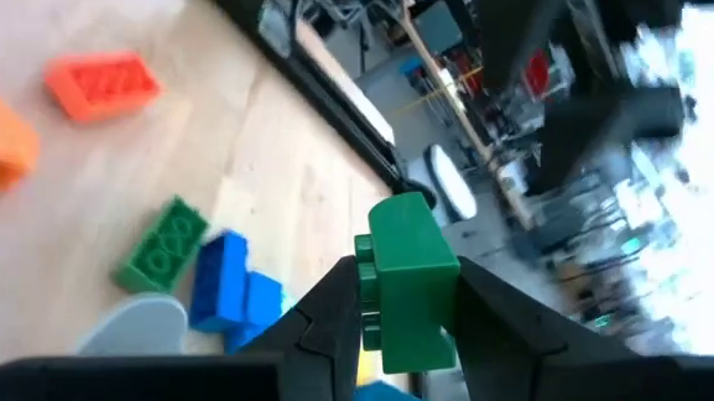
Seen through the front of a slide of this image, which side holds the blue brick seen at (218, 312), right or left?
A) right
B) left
B
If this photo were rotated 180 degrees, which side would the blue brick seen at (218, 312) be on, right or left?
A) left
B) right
B
